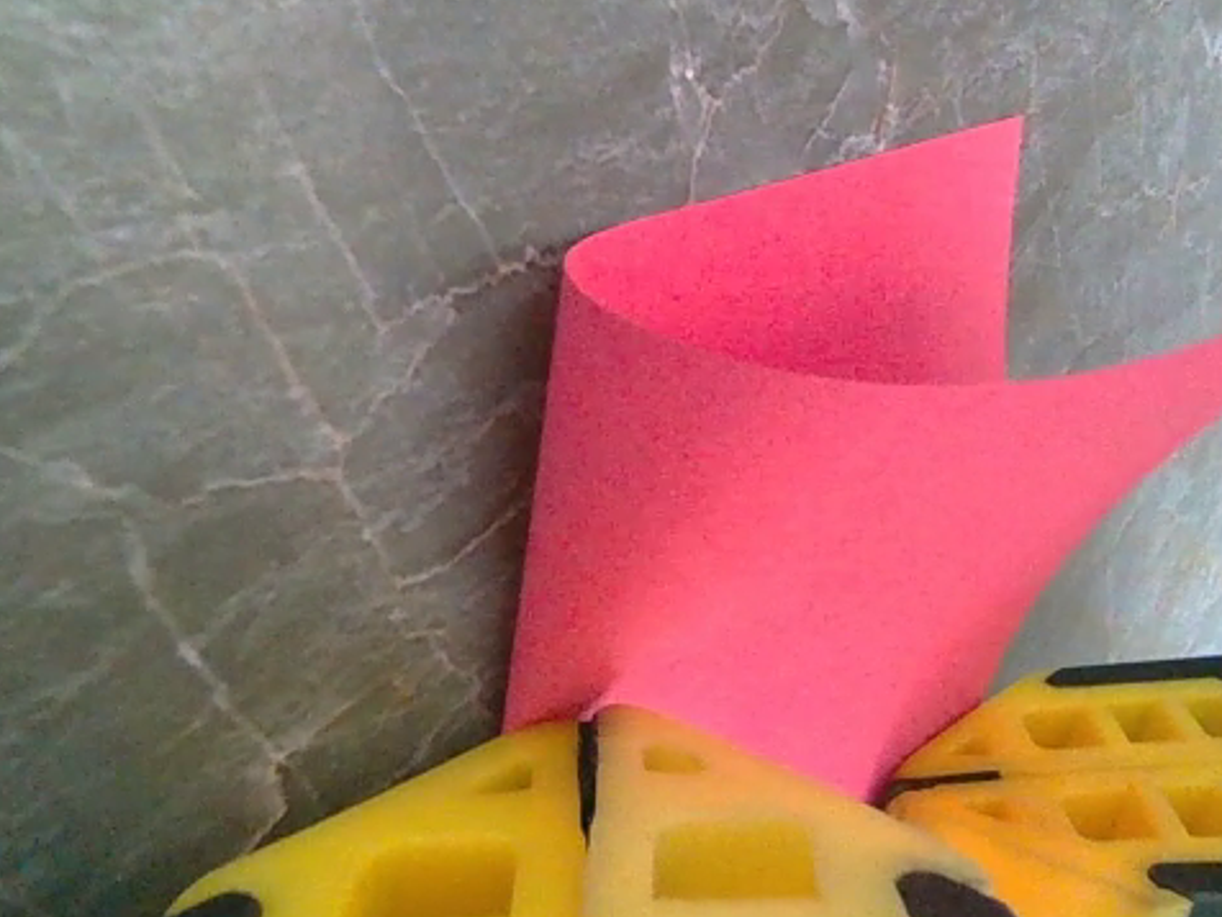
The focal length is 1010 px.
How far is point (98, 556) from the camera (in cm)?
6.0
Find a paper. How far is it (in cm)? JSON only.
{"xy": [748, 602], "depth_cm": 10.5}
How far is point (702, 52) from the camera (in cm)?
8.8
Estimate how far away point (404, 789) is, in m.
0.076
